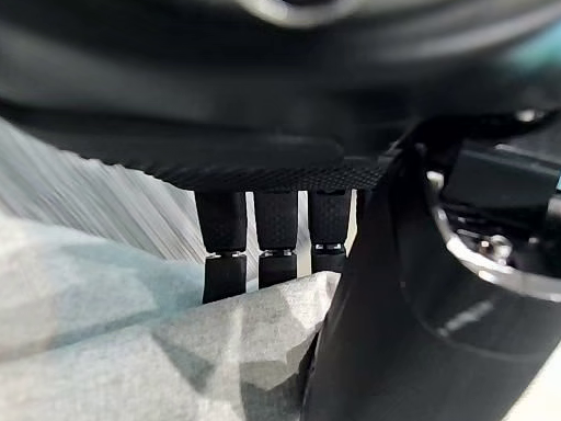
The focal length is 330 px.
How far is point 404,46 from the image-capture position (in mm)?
49

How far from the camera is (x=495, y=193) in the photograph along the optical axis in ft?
0.20

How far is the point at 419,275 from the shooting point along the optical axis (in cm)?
5.7

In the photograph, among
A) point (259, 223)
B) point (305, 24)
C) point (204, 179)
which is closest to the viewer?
point (305, 24)

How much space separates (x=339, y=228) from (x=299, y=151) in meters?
0.08

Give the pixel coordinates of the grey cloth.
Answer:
[115,388]

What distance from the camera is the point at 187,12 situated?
0.05 metres

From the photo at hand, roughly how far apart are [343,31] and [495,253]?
0.05 meters

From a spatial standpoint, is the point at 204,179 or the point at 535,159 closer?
the point at 535,159

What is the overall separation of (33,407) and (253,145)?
107 mm

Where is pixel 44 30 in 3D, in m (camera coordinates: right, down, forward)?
(-0.033, -0.025, 0.051)

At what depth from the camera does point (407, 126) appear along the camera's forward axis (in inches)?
2.32

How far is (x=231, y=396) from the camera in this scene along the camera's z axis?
0.10 metres

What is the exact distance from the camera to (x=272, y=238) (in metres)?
0.15

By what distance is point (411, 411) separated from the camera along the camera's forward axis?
68 millimetres

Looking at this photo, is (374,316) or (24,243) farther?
(24,243)

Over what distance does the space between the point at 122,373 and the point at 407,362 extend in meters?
0.09

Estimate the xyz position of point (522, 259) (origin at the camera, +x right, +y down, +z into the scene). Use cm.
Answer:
(4.5, 0.9, 5.7)
